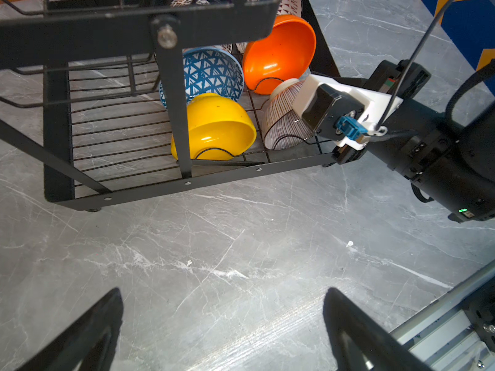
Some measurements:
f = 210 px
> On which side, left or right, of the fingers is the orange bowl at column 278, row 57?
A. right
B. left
A
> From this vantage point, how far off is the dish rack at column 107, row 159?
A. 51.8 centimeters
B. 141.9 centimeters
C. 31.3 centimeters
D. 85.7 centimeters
C
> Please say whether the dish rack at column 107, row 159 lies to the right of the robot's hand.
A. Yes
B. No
B
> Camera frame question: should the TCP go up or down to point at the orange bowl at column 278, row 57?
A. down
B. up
B
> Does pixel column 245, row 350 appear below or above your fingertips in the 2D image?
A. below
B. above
A
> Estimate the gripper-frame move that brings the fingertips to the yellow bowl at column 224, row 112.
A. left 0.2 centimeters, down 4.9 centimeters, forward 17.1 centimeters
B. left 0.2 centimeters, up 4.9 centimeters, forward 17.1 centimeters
B
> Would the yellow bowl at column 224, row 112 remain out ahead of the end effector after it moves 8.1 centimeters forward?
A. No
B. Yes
B
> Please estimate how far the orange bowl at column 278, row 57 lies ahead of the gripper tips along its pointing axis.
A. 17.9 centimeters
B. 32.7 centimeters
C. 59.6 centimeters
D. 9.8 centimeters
B
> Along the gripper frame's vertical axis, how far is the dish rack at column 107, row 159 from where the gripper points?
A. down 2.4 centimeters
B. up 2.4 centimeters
A
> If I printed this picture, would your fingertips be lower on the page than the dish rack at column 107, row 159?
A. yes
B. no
A
